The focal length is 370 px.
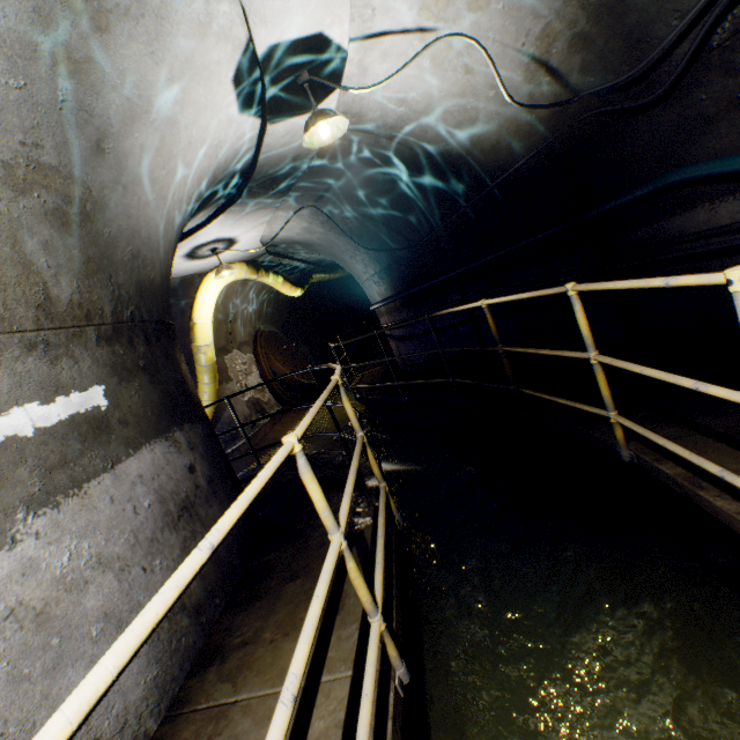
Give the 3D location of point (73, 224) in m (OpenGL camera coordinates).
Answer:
(-1.86, 0.91, -2.32)

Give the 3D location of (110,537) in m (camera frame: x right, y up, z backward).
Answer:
(-1.51, -0.97, -2.16)

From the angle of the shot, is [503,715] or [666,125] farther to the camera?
[666,125]

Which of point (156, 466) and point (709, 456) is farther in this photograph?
point (156, 466)

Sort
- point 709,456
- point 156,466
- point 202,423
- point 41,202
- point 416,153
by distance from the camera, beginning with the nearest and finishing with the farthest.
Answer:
1. point 41,202
2. point 709,456
3. point 156,466
4. point 202,423
5. point 416,153

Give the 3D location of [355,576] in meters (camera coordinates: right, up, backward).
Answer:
(-0.07, -0.95, -1.71)

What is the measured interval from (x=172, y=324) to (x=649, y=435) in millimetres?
3950

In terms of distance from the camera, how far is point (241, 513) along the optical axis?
1104 mm

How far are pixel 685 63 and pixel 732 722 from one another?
3.73m

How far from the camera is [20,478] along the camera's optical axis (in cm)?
182

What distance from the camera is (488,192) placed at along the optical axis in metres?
4.81

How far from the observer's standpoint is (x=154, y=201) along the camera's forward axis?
3033 mm

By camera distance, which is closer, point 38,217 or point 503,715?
point 38,217

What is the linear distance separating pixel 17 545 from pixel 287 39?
368 cm

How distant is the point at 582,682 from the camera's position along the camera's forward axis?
2.29m

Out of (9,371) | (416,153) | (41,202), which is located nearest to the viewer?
(9,371)

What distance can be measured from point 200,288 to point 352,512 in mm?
6079

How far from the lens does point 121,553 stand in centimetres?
219

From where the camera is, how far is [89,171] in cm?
235

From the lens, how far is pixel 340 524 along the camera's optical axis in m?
1.78

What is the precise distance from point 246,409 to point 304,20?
9175 millimetres

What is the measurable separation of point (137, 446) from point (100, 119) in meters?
2.10

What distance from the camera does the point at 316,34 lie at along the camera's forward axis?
291 centimetres
